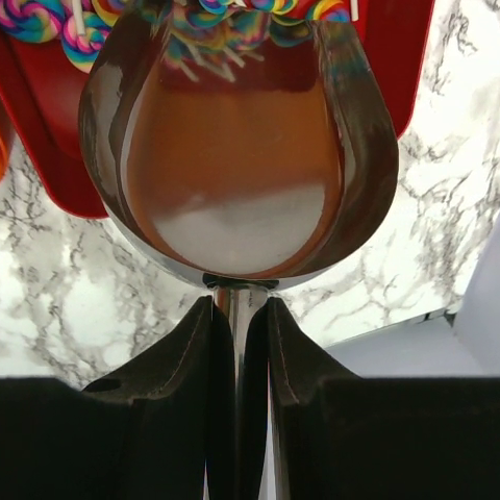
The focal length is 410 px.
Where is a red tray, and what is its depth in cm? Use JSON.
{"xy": [39, 85], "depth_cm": 18.9}
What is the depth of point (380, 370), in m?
0.487
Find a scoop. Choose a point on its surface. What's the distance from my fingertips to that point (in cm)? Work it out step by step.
Where the fingertips would meet: at (241, 306), depth: about 14.9 cm
Scoop: at (240, 151), depth: about 16.5 cm
Forward = object depth - fingertip depth = 16.5 - 14.9 = 1.6 cm
Right of the fingertips: about -0.1 cm
Down from the fingertips: about -6.0 cm
Total distance = sqrt(forward^2 + right^2 + down^2) = sqrt(1.6^2 + (-0.1)^2 + (-6.0)^2) = 6.2 cm
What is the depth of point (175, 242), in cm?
15.0
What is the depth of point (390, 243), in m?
0.367
